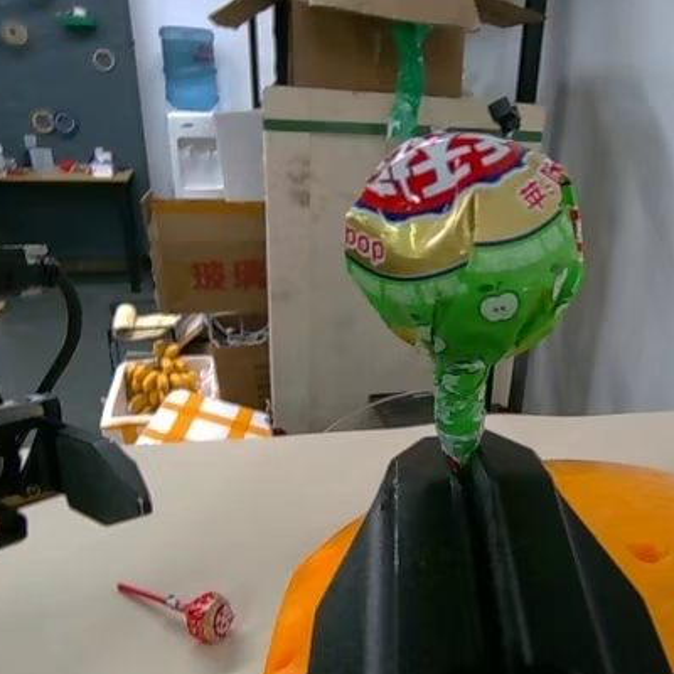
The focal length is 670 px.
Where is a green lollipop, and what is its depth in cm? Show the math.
Position in the image: (465, 235)
Endpoints: (388, 326), (578, 224)
Size in pixels = sqrt((578 - 388)^2 + (326 - 224)^2) = 216 px
True size: about 2.8 cm
Depth = focal length * true size / size in pixels = 670 * 2.8 / 216 = 8.7 cm
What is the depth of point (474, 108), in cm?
90.5
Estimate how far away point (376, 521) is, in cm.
7.5
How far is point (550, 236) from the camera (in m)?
0.083
